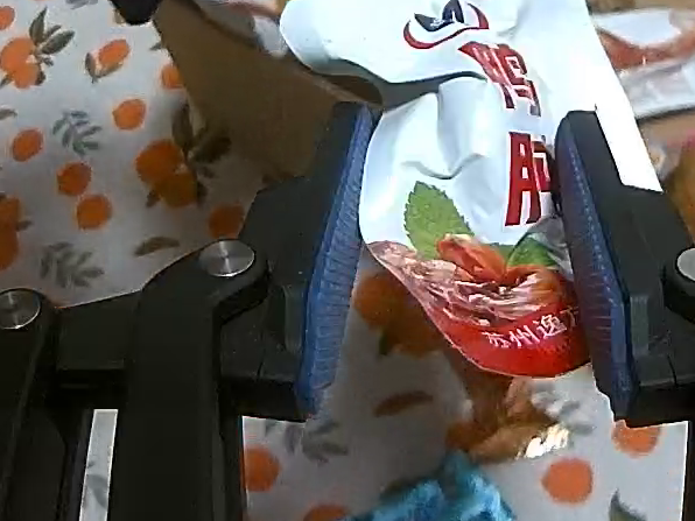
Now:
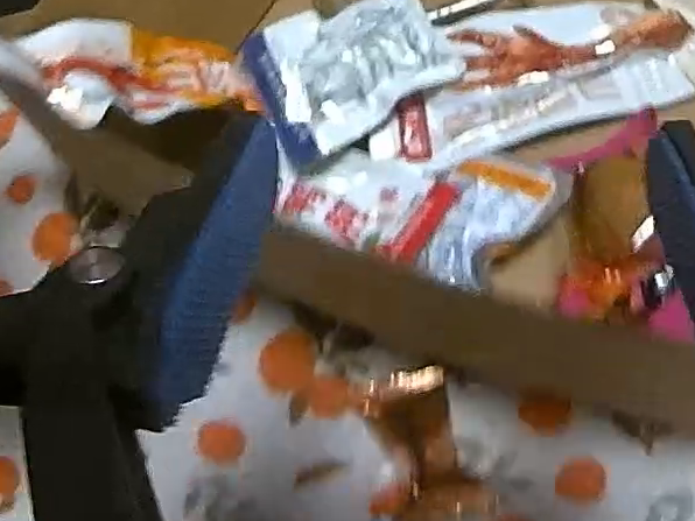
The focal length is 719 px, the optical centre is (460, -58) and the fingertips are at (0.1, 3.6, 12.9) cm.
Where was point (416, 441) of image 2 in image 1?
[496, 383]
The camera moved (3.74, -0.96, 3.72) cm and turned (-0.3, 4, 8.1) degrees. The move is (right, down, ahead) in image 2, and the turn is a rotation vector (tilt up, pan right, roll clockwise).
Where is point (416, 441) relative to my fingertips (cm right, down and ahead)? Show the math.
Match in image 1: (496, 383)
Lens distortion: too large to triangulate
Depth by eye ≈ 21.3 cm
Right of the camera ≈ -1.6 cm
Down from the camera ≈ 18.0 cm
From the fingertips = (right, down, depth) − fingertips = (-1.6, 18.0, 21.3) − (0.1, 3.6, 12.9) = (-1.7, 14.4, 8.4) cm
Would the fingertips close on that exact spot? no
